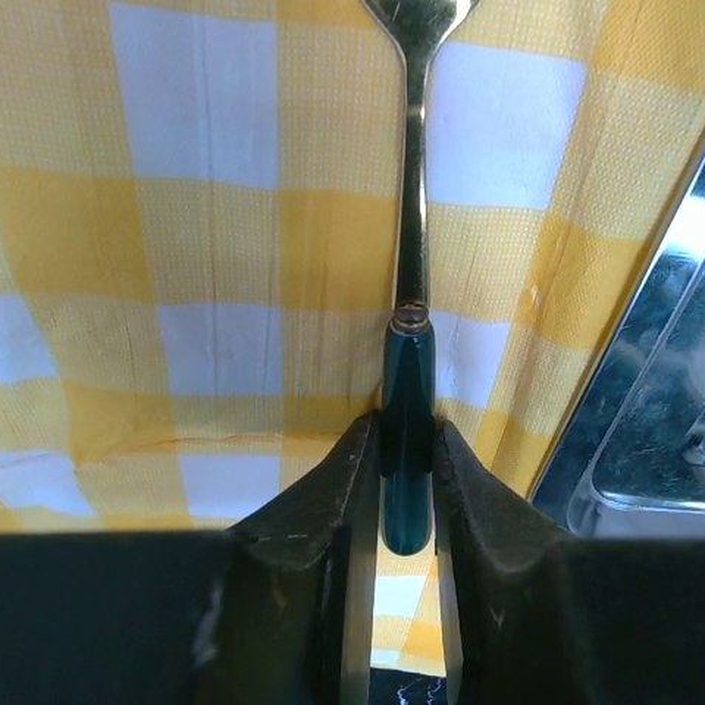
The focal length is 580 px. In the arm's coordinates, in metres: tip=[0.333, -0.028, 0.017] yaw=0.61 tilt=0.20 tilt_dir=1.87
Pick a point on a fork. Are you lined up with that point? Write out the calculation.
Fork: at (419, 25)
Going straight down, the gripper lands at: (406, 429)
Gap right in the image ≈ 0.003 m
Gap up in the image ≈ 0.093 m
Image right, in the arm's axes = (cos(yaw), sin(yaw)) = (cos(0.61), sin(0.61)) = (0.820, 0.573)
Image up, in the arm's axes = (-sin(yaw), cos(yaw)) = (-0.573, 0.820)
Move = gap right × image right + gap up × image up = 0.003 × (0.820, 0.573) + 0.093 × (-0.573, 0.820) = (-0.051, 0.078) m
New position = tip + move = (0.333, -0.028) + (-0.051, 0.078) = (0.282, 0.050) m
Distance to move = √((-0.051)² + 0.078²) = 0.093 m
Lined up (within 0.02 m)? 0.093 ≥ 0.02, so no
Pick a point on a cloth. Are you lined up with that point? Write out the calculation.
Cloth: at (178, 165)
Going straight down, the gripper lands at: (406, 429)
Gap right in the image ≈ -0.038 m
Gap up in the image ≈ 0.073 m
Image right, in the arm's axes = (cos(yaw), sin(yaw)) = (cos(0.61), sin(0.61)) = (0.820, 0.573)
Image up, in the arm's axes = (-sin(yaw), cos(yaw)) = (-0.573, 0.820)
Move = gap right × image right + gap up × image up = -0.038 × (0.820, 0.573) + 0.073 × (-0.573, 0.820) = (-0.073, 0.038) m
New position = tip + move = (0.333, -0.028) + (-0.073, 0.038) = (0.260, 0.010) m
Distance to move = √((-0.073)² + 0.038²) = 0.082 m
Lined up (within 0.02 m)? 0.082 ≥ 0.02, so no
